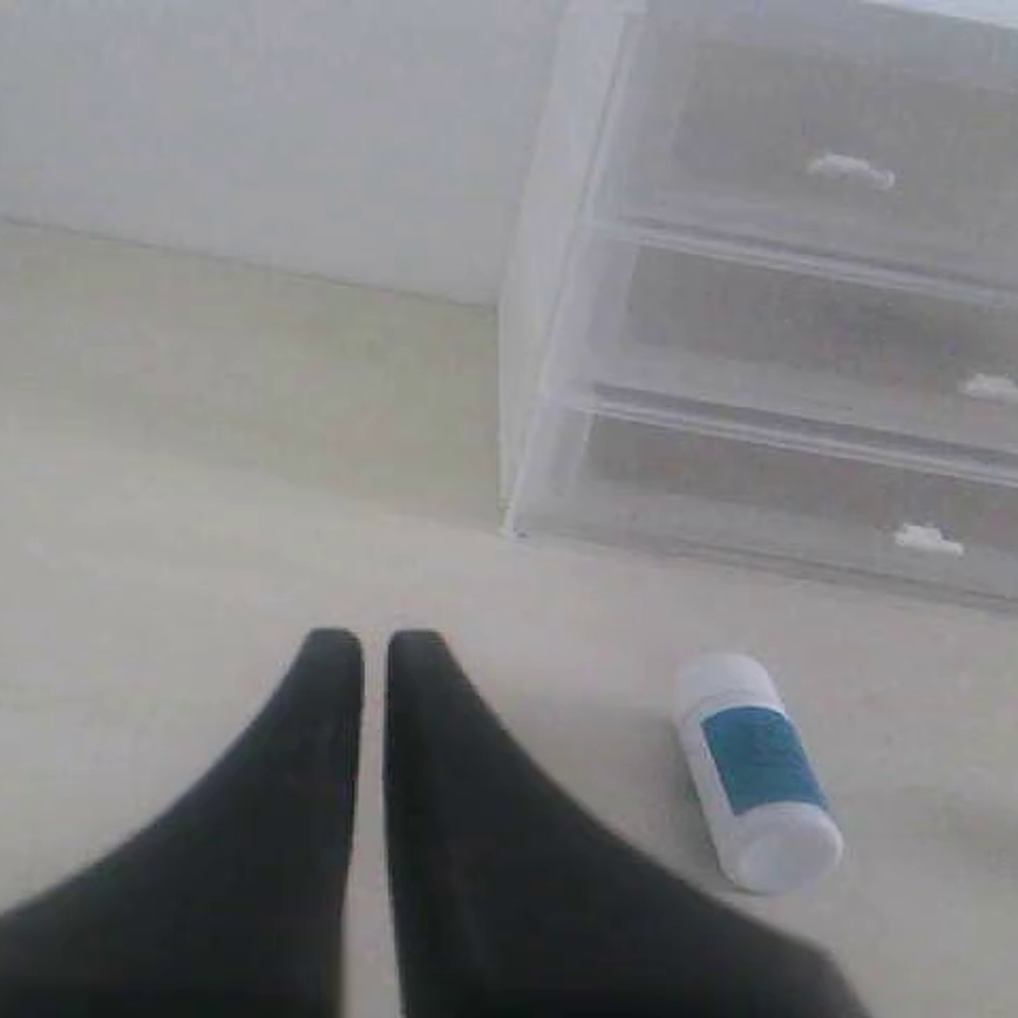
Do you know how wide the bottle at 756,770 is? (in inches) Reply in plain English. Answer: To grasp the bottle at 756,770, the gripper must open about 1.5 inches.
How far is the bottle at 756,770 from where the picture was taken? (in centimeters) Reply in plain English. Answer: Looking through the camera, the bottle at 756,770 is about 32.6 centimeters away.
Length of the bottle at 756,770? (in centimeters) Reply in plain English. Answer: The longest side of the bottle at 756,770 is approximately 7.9 centimeters.
